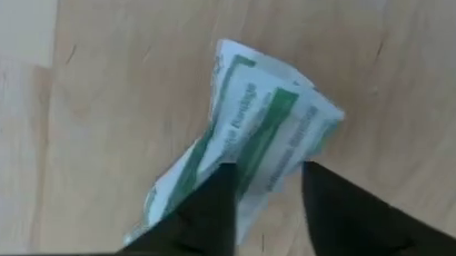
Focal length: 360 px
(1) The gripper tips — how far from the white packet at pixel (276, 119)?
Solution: 1.9 centimeters
